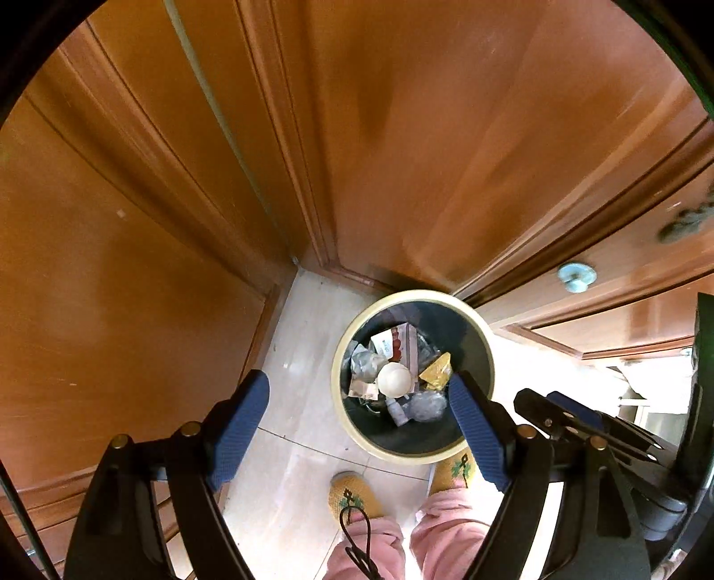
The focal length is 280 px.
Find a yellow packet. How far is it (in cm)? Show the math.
Location: (437, 367)
Edge pixels: (427, 385), (450, 363)
Size in the image = sqrt((450 - 427)^2 + (385 - 363)^2) = 32 px
Real size ≈ 5.7 cm
Distance from the camera = focal length * real size / size in the image = 280 * 5.7 / 32 = 49.9 cm
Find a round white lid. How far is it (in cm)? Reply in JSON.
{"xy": [394, 379], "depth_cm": 46.5}
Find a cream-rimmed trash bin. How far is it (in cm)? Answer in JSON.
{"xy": [484, 357], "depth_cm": 37.0}
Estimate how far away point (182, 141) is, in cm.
14.4
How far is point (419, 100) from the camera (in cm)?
12.2
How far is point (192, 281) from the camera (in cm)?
22.7
